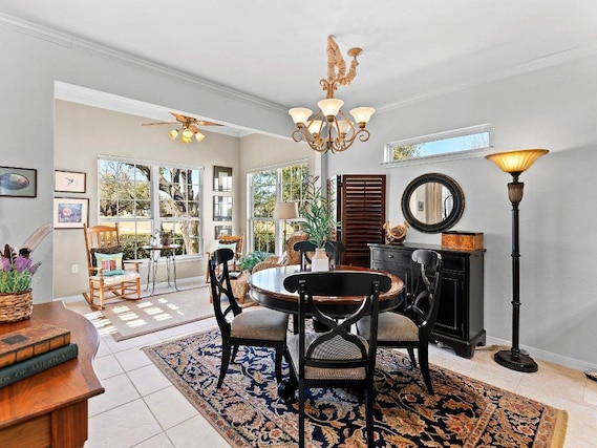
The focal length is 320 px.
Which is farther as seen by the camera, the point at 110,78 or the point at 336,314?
the point at 110,78

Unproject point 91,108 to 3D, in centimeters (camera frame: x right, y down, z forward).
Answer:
(-317, -177, 472)

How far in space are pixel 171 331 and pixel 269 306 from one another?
1941 mm

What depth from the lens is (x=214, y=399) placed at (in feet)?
7.31

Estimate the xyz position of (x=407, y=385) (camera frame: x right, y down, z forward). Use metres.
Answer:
(0.83, 1.23, 2.45)

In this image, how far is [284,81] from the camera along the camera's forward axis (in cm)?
340

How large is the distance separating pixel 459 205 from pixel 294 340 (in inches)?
96.1

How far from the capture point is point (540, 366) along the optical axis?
2.89 meters

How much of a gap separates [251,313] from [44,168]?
206cm

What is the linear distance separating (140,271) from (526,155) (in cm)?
548

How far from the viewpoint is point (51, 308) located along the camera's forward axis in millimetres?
1566

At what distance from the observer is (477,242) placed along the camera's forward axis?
322cm

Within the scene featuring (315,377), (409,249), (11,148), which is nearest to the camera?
(315,377)

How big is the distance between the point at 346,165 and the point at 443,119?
1.34 metres

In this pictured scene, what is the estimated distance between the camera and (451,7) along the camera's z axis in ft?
7.29

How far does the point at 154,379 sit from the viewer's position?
2.48 meters

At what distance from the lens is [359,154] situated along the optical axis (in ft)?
14.3

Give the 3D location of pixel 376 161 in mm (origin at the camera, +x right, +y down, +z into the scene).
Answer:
(1009, -824, 4191)

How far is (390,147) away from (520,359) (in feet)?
8.55

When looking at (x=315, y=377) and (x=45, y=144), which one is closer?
(x=315, y=377)

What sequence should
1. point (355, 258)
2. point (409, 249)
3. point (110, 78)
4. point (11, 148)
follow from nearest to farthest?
point (11, 148)
point (110, 78)
point (409, 249)
point (355, 258)

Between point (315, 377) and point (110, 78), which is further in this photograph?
point (110, 78)

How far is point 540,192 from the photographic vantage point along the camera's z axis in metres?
3.04
